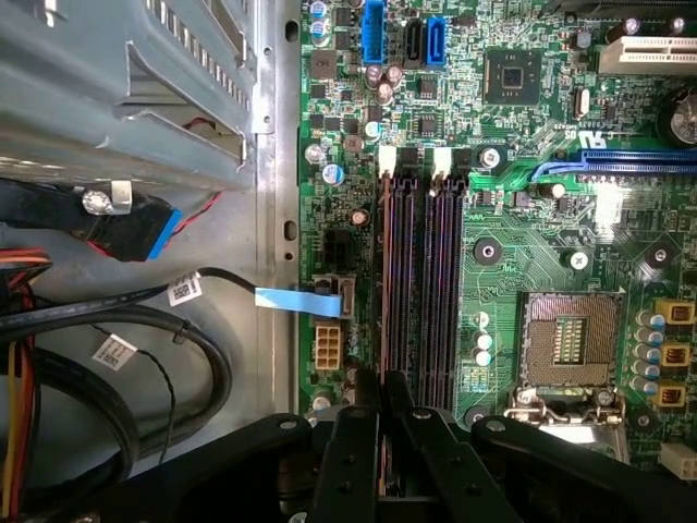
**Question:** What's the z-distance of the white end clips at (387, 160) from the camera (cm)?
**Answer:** About 16.1 centimeters

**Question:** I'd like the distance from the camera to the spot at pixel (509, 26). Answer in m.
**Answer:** About 0.172 meters

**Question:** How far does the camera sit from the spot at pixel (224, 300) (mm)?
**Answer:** About 198 millimeters

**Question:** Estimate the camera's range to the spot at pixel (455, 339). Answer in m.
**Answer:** About 0.182 meters

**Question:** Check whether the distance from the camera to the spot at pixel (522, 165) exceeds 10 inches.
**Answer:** No

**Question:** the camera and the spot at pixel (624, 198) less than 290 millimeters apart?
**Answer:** Yes

